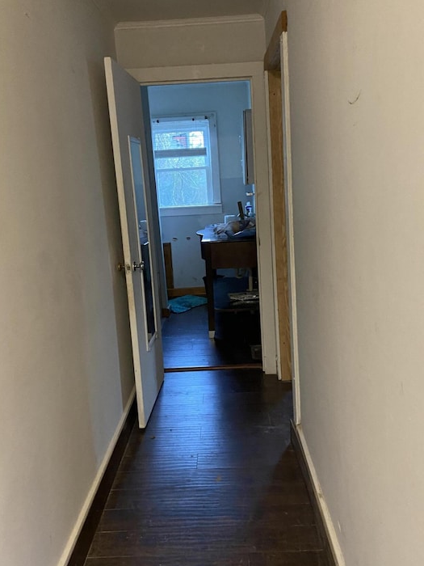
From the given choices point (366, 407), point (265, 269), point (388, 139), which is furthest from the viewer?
point (265, 269)

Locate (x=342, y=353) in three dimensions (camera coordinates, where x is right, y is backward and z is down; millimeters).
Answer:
(372, -1336, 201)

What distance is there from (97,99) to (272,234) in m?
1.29

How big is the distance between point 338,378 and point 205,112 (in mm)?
4564

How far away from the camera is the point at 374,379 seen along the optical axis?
1037mm

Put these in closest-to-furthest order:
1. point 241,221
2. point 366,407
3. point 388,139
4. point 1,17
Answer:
1. point 388,139
2. point 366,407
3. point 1,17
4. point 241,221

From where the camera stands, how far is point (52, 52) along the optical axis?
1.72 m

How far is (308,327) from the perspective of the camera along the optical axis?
187cm

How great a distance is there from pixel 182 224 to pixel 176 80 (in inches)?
108

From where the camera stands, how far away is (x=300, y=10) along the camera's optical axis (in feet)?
5.34

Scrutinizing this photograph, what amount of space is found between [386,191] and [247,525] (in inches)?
59.5

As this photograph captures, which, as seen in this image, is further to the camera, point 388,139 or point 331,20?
point 331,20

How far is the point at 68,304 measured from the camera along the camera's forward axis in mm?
1763

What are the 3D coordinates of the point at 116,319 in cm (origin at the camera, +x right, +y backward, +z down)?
(-50, -246, 19)

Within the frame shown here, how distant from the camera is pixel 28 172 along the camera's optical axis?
1454mm

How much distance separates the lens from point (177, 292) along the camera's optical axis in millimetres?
5552

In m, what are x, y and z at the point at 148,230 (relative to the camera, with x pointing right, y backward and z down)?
(-0.40, -2.94, -0.33)

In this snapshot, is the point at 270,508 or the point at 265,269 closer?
the point at 270,508

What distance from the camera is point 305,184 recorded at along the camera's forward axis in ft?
5.60

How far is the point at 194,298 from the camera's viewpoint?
17.4 feet

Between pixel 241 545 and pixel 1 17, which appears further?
pixel 241 545

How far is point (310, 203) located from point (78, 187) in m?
0.96

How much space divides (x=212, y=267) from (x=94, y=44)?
2.08 meters
